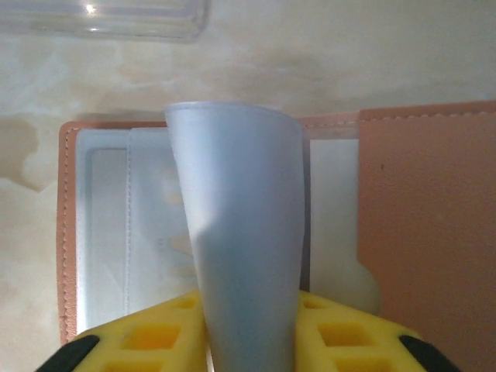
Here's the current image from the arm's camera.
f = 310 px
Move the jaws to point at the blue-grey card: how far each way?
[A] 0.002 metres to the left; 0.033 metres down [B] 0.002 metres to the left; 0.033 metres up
B
